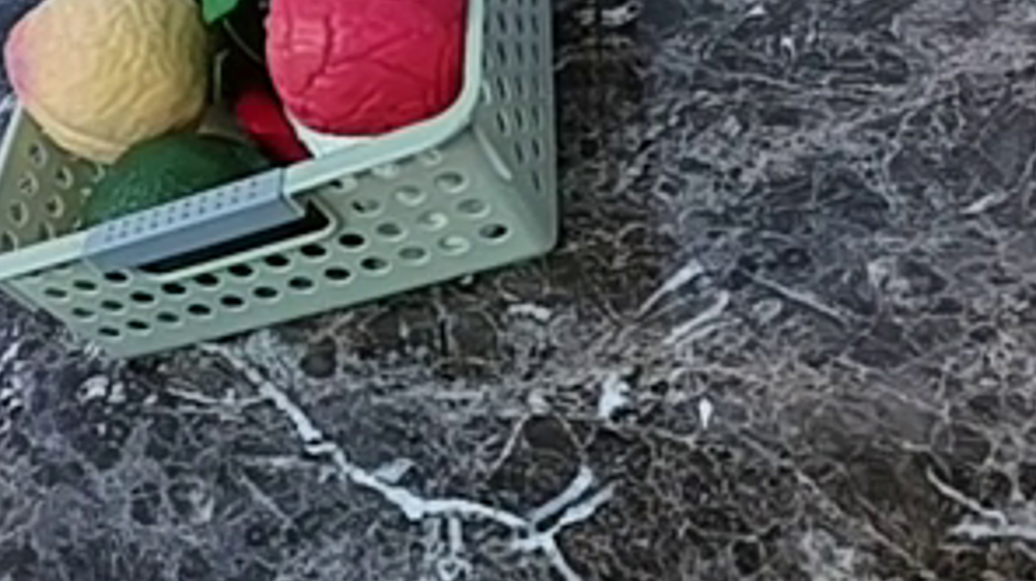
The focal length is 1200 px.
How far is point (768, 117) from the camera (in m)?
0.393
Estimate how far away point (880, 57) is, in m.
0.386
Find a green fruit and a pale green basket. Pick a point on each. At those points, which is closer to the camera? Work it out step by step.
Green fruit: at (145, 166), depth ~ 42.5 cm
Pale green basket: at (439, 201), depth ~ 37.4 cm
Compare the depths: 37.4 < 42.5
Answer: pale green basket
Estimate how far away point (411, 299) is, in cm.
41.6
